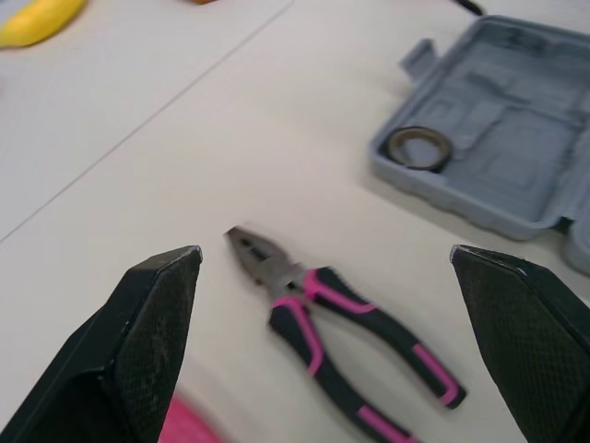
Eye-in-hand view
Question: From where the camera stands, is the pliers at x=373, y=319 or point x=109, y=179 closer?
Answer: Pretty sure it's the pliers at x=373, y=319.

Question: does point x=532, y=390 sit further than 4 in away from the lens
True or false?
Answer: false

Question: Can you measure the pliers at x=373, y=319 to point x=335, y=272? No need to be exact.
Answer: Close to 3 cm.

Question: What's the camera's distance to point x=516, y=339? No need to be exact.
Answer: Close to 7 cm.

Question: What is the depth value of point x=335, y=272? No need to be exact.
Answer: Its depth is about 21 cm.

